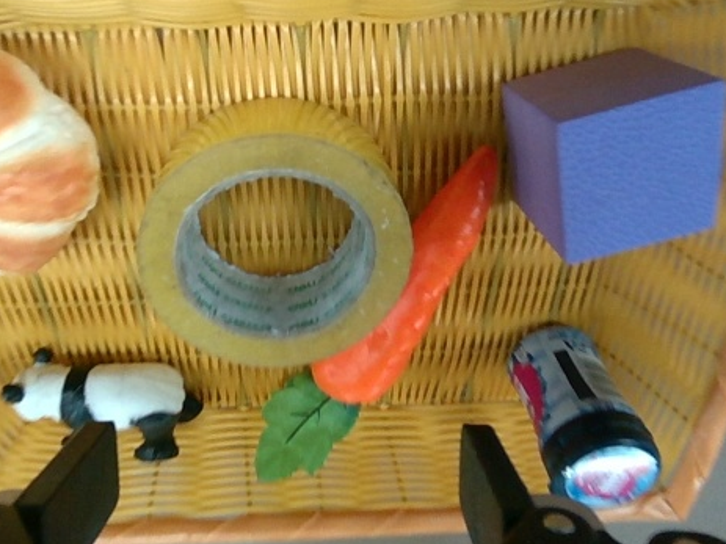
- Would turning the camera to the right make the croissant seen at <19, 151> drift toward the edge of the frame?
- Yes
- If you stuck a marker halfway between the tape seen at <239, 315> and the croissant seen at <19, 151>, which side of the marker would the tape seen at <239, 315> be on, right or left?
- Right
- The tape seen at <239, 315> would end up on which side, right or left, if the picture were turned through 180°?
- Right
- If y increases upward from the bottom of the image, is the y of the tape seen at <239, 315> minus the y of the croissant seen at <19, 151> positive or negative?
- Negative
